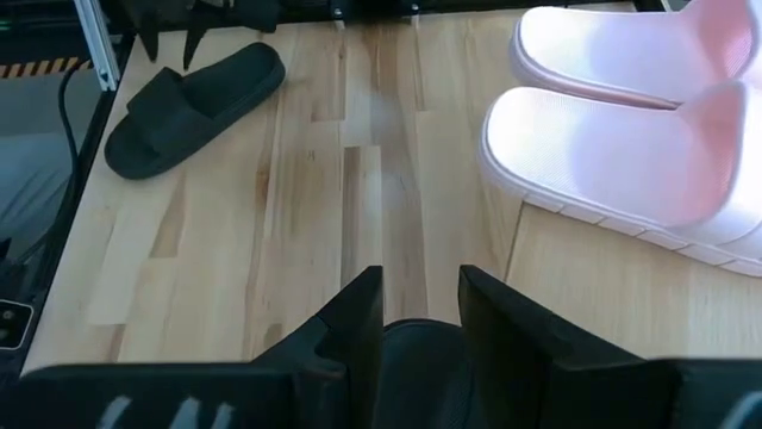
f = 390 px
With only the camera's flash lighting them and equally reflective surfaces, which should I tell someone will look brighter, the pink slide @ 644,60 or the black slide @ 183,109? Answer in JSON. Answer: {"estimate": "the pink slide"}
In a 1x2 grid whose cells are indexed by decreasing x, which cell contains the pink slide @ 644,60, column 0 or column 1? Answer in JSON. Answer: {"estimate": "column 0"}
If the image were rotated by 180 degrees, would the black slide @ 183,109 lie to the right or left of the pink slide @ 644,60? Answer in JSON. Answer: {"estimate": "right"}
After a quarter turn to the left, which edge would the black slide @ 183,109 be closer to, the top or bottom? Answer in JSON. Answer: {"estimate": "bottom"}
